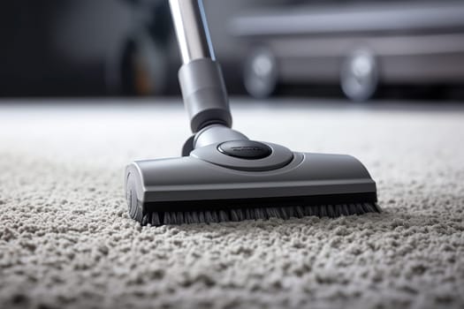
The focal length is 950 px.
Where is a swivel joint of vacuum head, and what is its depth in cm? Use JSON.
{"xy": [204, 94], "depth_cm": 108.9}
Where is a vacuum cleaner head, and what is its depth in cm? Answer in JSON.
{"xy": [247, 184], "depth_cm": 92.7}
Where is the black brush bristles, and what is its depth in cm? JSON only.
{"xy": [256, 214], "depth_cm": 93.9}
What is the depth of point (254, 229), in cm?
90.8
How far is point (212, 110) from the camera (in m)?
1.078
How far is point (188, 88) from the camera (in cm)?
110.6
